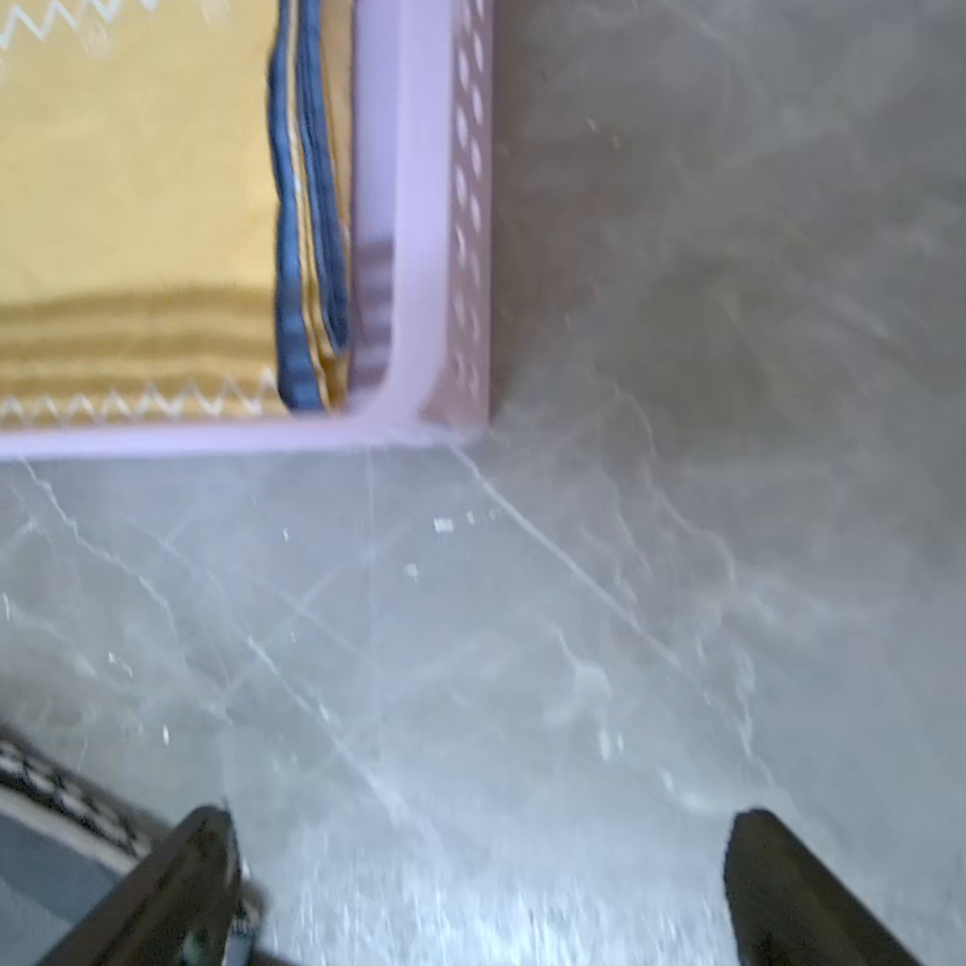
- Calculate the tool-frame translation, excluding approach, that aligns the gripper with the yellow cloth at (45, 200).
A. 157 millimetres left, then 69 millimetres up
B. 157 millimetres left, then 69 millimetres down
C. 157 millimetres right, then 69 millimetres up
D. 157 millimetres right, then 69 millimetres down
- A.
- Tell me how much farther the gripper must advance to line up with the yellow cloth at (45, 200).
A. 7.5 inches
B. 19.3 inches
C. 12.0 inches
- A.
